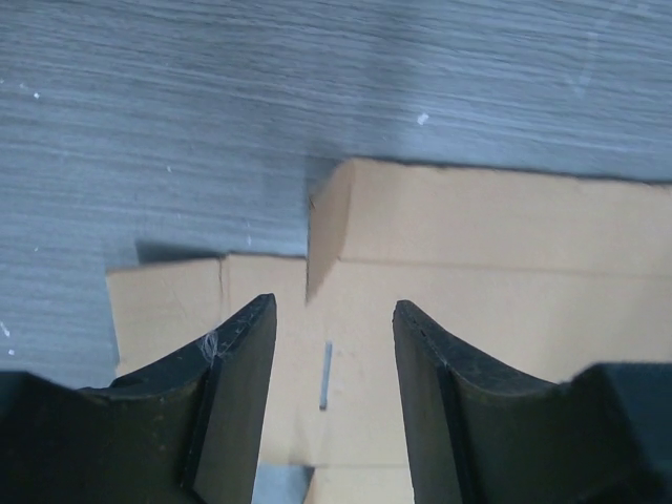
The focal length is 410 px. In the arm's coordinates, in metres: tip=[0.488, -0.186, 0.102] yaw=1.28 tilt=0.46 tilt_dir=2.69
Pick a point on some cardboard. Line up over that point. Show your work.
Cardboard: pixel (544, 270)
Going straight down, the gripper lands at: (320, 219)
Gap right in the picture ~ 0.135 m
Gap up in the picture ~ -0.034 m
Picture right, in the arm's axes = (cos(yaw), sin(yaw)) = (cos(1.28), sin(1.28)) = (0.287, 0.958)
Picture up, in the arm's axes = (-sin(yaw), cos(yaw)) = (-0.958, 0.287)
Move = gap right * picture right + gap up * picture up = 0.135 * (0.287, 0.958) + (-0.034) * (-0.958, 0.287) = (0.071, 0.120) m
Target = tip + move = (0.488, -0.186) + (0.071, 0.120) = (0.559, -0.066) m
Distance to move = sqrt(0.071**2 + 0.120**2) = 0.139 m
Lined up to begin with (within 0.02 m)? 0.139 >= 0.02, so no
